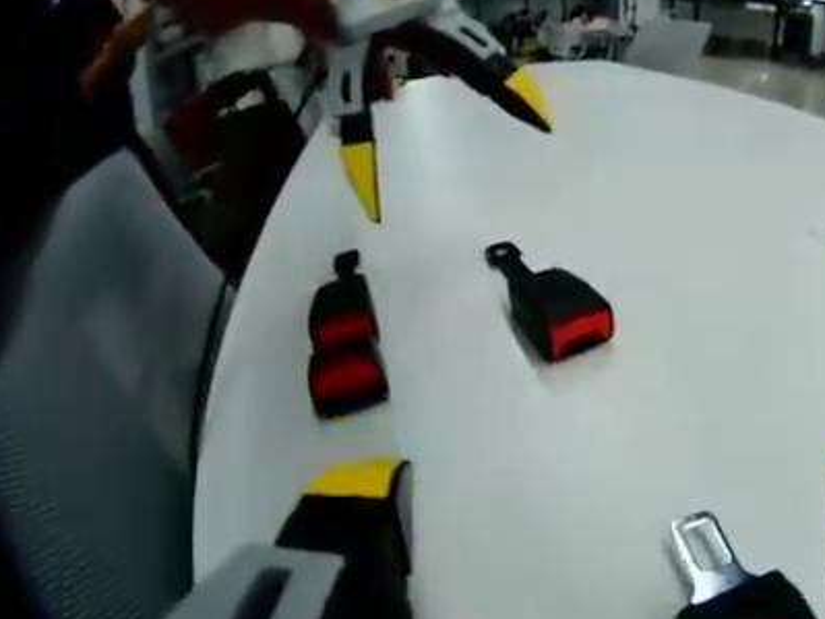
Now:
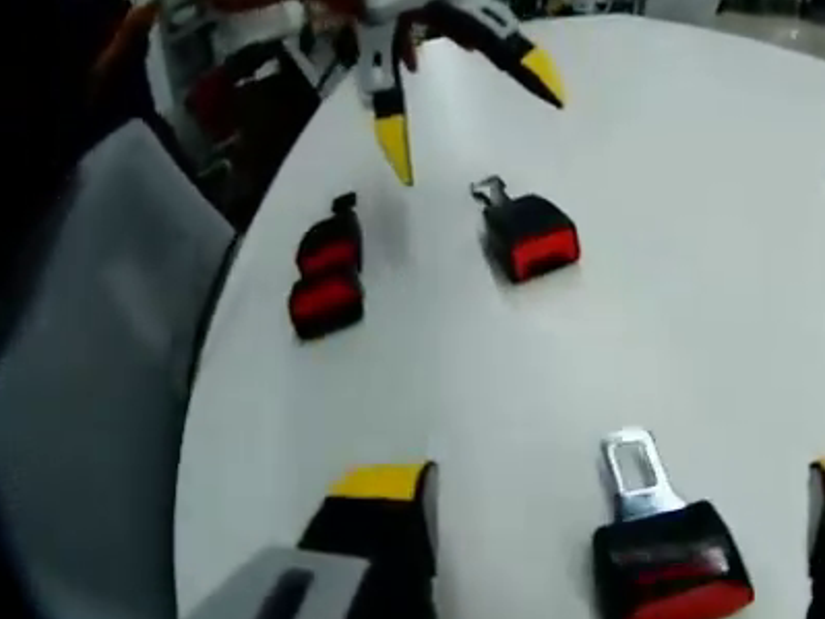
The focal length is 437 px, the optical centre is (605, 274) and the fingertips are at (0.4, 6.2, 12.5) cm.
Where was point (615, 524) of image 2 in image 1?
[696, 602]
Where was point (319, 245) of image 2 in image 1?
[331, 314]
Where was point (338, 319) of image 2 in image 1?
[363, 399]
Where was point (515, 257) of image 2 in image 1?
[552, 337]
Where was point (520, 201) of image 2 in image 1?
[544, 275]
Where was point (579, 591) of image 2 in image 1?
out of view
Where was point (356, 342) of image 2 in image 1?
[386, 423]
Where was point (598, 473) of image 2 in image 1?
[667, 554]
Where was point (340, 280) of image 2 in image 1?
[361, 356]
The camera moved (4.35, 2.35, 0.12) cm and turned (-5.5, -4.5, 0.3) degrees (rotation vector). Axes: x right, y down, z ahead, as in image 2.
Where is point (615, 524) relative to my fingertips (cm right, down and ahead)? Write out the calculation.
Same point in image 1: (696, 602)
Lens distortion: too large to triangulate
Depth: about 13.5 cm
Right of the camera: about 0.4 cm
Down from the camera: about 8.7 cm
Offset = (right, down, depth) - fingertips = (0.4, 8.7, 13.5) - (0.4, 6.2, 12.5) = (0.0, 2.5, 1.0) cm
Between the fingers? no
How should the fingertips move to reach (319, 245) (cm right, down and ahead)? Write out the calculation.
Same point in image 1: (331, 314)
Lens distortion: too large to triangulate
Depth: about 26.7 cm
Right of the camera: about -20.7 cm
Down from the camera: about -2.1 cm
Offset = (right, down, depth) - fingertips = (-20.7, -2.1, 26.7) - (0.4, 6.2, 12.5) = (-21.1, -8.3, 14.2) cm
Between the fingers? no
